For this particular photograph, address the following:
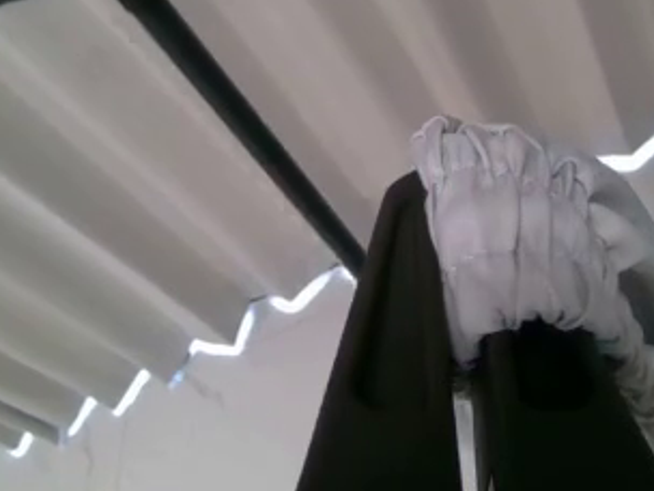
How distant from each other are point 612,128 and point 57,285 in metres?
1.220

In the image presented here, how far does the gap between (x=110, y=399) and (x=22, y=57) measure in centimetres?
98.7

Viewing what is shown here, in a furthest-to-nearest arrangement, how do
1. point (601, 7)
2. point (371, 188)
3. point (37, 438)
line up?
1. point (37, 438)
2. point (371, 188)
3. point (601, 7)

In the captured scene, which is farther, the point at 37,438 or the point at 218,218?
the point at 37,438

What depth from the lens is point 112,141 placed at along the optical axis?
1.303m

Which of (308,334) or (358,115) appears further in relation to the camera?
(308,334)

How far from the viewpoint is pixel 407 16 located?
3.852ft

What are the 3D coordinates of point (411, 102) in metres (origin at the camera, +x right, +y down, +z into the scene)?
(0.166, -0.275, 1.319)

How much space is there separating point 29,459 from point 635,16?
70.48 inches

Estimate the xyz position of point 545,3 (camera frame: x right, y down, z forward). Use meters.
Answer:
(0.383, -0.423, 1.169)

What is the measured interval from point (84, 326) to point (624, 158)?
1255 millimetres

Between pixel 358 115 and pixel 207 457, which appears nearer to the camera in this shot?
pixel 358 115

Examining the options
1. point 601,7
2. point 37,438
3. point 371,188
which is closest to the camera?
point 601,7

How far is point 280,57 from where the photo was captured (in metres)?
1.226

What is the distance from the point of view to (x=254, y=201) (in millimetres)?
1476

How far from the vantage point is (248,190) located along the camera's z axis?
57.12 inches

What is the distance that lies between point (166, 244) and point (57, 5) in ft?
1.963

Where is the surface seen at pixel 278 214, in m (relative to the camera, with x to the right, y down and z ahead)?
(-0.100, -0.068, 1.509)

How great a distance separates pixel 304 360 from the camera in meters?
1.620

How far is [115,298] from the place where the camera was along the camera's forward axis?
1611mm

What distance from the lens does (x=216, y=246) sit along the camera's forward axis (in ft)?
5.184

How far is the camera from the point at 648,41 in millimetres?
1246

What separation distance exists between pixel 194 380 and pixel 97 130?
72.6 cm
